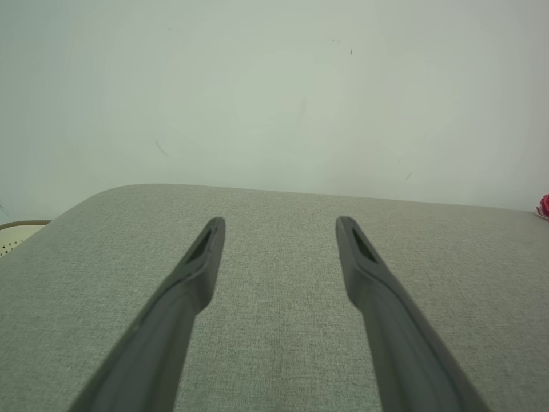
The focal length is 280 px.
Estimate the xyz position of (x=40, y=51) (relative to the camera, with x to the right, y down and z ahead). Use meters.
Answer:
(-0.465, -0.306, 0.523)

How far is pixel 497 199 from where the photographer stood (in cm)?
63.3

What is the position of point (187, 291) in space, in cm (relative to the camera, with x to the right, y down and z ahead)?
(-2.4, 2.3, 7.6)

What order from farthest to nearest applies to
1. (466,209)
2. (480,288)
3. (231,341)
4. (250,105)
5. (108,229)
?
(250,105) > (466,209) > (108,229) > (480,288) > (231,341)

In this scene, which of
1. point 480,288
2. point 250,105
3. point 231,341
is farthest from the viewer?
point 250,105

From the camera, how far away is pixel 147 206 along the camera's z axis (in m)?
0.386

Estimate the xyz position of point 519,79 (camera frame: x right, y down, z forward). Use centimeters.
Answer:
(48.7, -25.1, 52.7)

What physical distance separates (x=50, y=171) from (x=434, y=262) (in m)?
0.768

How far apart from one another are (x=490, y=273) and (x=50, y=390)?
391 millimetres

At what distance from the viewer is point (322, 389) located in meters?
0.185

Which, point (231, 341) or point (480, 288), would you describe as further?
point (480, 288)

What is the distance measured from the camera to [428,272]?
0.928 feet

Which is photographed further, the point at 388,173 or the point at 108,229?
the point at 388,173

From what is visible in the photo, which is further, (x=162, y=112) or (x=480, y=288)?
(x=162, y=112)

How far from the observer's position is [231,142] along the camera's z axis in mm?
589

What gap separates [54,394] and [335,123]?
1.832 ft

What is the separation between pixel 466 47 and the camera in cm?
50.8

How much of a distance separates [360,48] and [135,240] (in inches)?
19.82

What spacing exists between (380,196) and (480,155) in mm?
230

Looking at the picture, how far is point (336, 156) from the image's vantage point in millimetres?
598

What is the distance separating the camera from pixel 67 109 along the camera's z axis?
56.6cm

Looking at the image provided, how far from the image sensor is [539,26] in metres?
0.487

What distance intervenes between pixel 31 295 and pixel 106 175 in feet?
1.442
